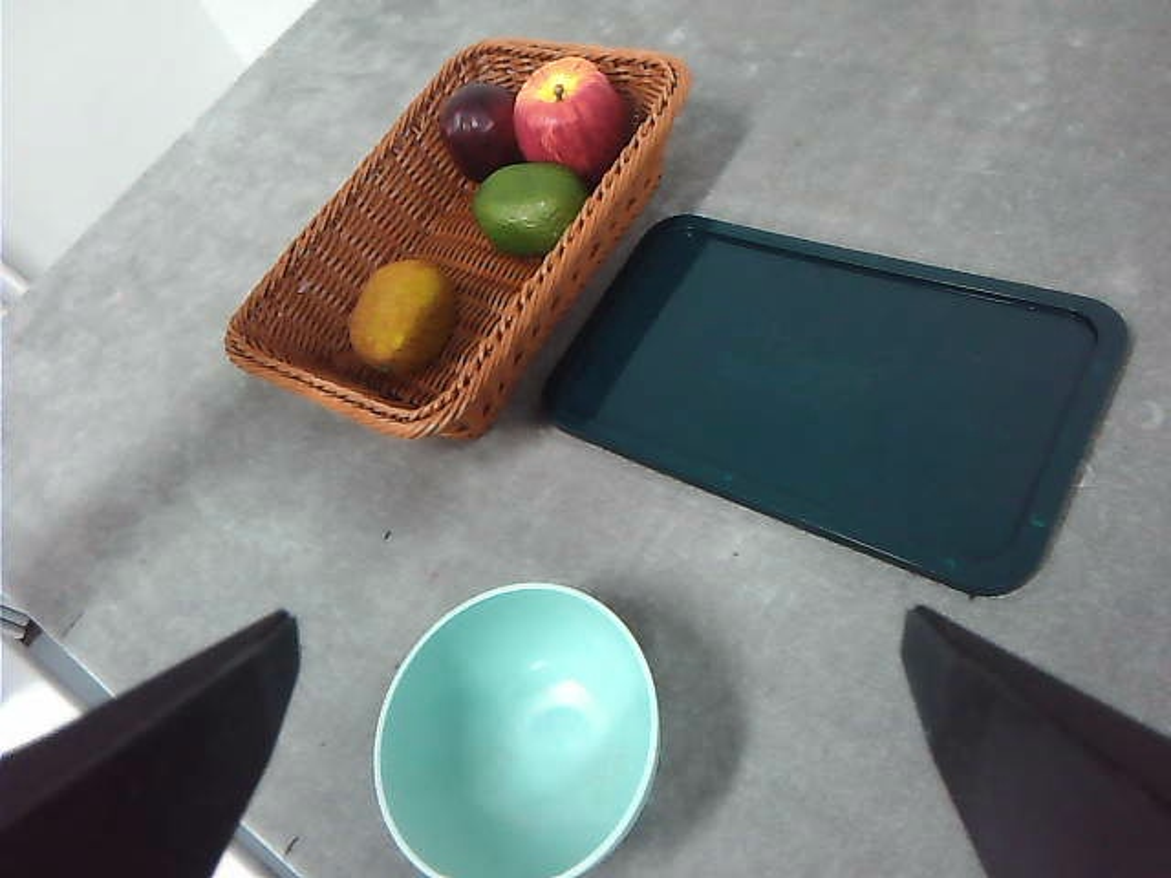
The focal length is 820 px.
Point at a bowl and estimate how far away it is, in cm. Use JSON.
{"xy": [516, 738], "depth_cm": 37.6}
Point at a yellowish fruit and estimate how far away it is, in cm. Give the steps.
Location: (403, 313)
Edges: (382, 371), (426, 260)
Span in pixels = √((426 - 382)² + (371 - 260)²) = 119 px
True span ≈ 7.2 cm
Depth = focal length · true span / span in pixels = 820 · 7.2 / 119 = 49.6 cm
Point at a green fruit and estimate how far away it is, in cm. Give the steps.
Location: (531, 203)
Edges: (494, 246), (555, 165)
Span in pixels = √((555 - 494)² + (246 - 165)²) = 101 px
True span ≈ 6.0 cm
Depth = focal length · true span / span in pixels = 820 · 6.0 / 101 = 48.7 cm
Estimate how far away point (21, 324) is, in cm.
68.8
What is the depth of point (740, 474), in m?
0.413
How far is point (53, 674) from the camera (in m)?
0.485
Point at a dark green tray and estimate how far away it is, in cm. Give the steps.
Location: (842, 396)
Edges: (614, 283), (1082, 467)
Span in pixels = √((1082 - 614)² + (467 - 283)²) = 503 px
True span ≈ 26.8 cm
Depth = focal length · true span / span in pixels = 820 · 26.8 / 503 = 43.7 cm
